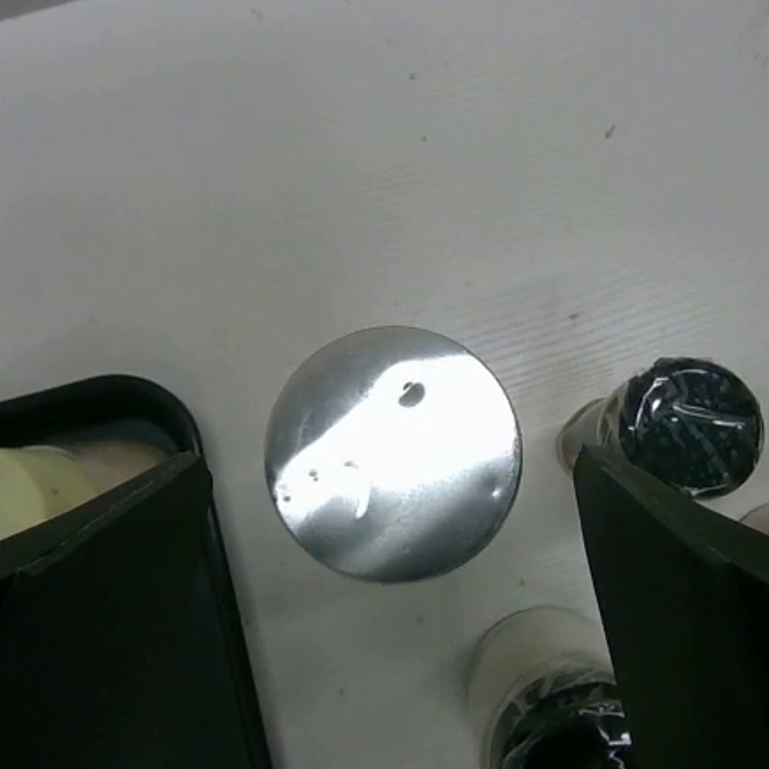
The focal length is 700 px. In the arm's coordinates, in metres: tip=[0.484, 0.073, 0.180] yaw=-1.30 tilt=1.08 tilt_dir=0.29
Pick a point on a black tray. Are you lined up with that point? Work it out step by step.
Black tray: at (217, 745)
Where the gripper would land if lowered vertically: (390, 468)
Error right in the image ≈ -0.085 m
Error up in the image ≈ -0.101 m
Image right, in the arm's axes = (cos(yaw), sin(yaw)) = (cos(-1.30), sin(-1.30)) = (0.267, -0.964)
Image up, in the arm's axes = (-sin(yaw), cos(yaw)) = (0.964, 0.267)
Move = error right · image right + error up · image up = -0.085 · (0.267, -0.964) + (-0.101) · (0.964, 0.267) = (-0.120, 0.055) m
Goal = tip + move = (0.484, 0.073) + (-0.120, 0.055) = (0.364, 0.128) m
Length of the move = √((-0.120)² + 0.055²) = 0.132 m
Lined up (within 0.02 m)? 0.132 ≥ 0.02, so no
